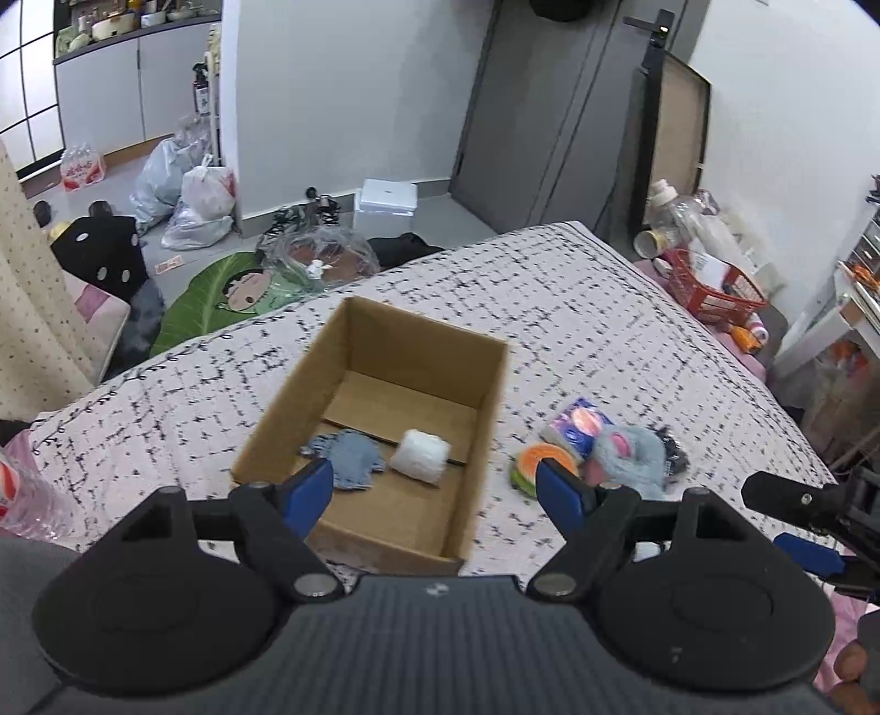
If the aim is to nudge the grey plush mouse so it ends up further from the white fluffy roll, should the gripper contact the grey plush mouse on its right or left side from the camera's perspective?
Left.
Someone named the side of the white fluffy roll that the blue packet located at <579, 427> is on and got it right. Which side did they name, left or right?
Right.
